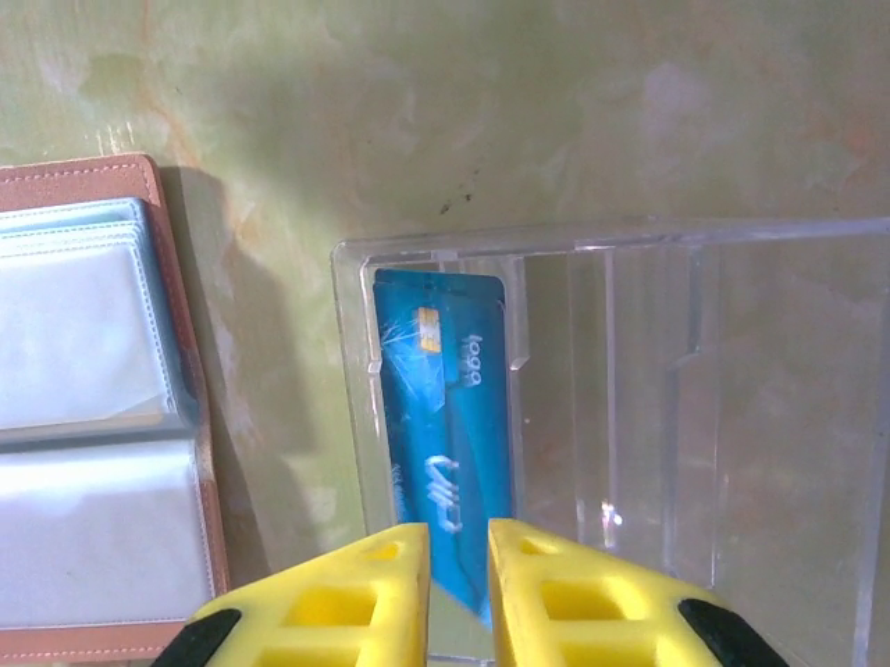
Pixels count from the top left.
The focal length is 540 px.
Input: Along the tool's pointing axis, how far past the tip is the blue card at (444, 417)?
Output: 4 centimeters more.
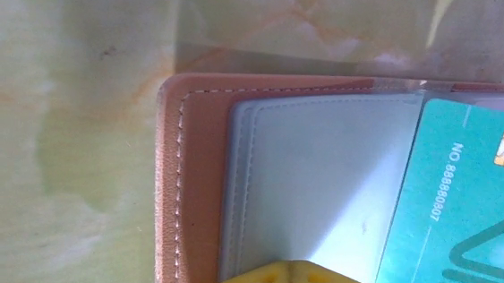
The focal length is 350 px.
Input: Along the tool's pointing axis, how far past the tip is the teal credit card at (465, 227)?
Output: 2 centimeters more.
